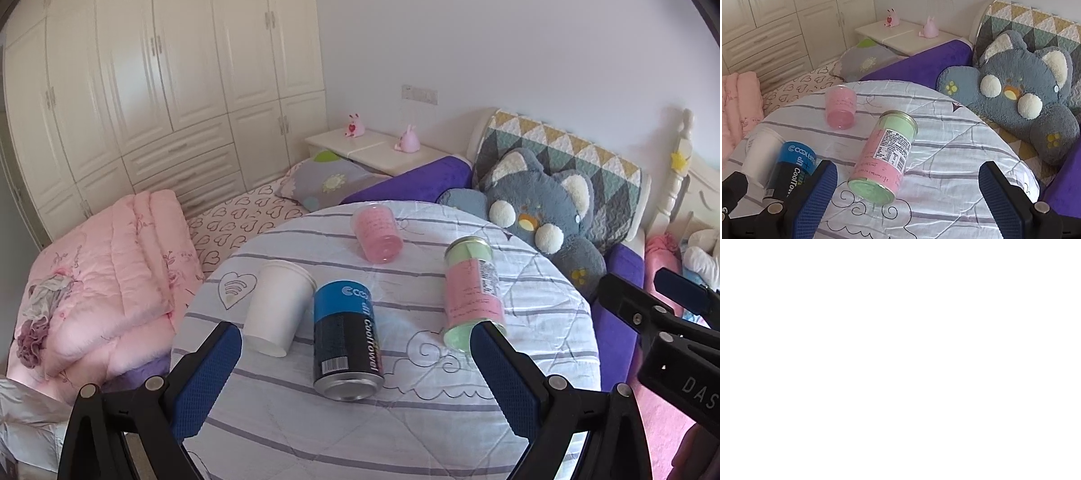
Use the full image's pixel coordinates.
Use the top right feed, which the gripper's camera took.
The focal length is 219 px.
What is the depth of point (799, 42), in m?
1.783
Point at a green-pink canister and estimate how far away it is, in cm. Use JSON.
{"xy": [884, 157], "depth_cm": 27.1}
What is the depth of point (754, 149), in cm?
30.2
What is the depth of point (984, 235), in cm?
22.7
